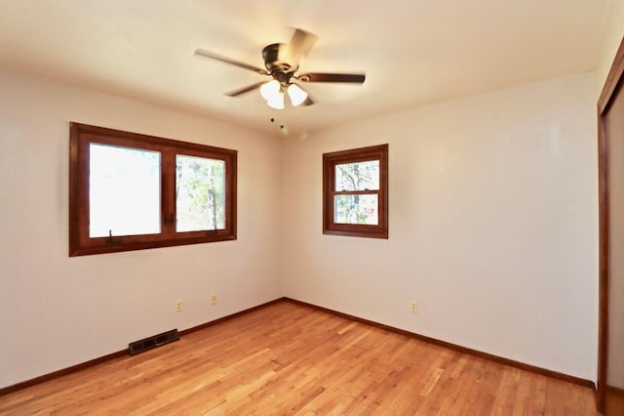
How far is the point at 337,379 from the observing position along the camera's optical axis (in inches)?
93.3

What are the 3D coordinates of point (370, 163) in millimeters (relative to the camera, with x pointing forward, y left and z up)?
(3551, -723, 543)

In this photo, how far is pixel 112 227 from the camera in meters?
2.74

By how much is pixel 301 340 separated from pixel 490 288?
1919mm

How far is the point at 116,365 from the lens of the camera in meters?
2.57

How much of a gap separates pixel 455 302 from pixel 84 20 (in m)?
3.58

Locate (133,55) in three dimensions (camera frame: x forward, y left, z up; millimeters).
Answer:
(2014, 1243, 1060)

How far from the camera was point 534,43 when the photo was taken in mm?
1878

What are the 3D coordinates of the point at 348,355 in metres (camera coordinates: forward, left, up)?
(2.75, -0.35, -1.40)

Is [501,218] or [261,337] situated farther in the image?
[261,337]

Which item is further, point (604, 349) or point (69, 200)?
point (69, 200)

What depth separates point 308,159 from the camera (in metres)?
4.12

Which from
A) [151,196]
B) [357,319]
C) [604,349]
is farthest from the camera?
[357,319]

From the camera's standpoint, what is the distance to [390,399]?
6.95 ft

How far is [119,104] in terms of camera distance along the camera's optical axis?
2750mm

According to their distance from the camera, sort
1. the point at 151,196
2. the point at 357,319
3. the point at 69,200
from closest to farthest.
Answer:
the point at 69,200 < the point at 151,196 < the point at 357,319

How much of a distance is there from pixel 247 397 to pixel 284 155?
124 inches

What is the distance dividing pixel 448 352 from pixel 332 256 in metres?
1.66

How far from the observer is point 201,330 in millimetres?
3330

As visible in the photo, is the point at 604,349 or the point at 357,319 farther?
the point at 357,319

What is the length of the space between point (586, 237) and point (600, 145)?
723 millimetres

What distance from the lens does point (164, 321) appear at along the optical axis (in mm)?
3066

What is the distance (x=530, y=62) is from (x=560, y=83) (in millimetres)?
484
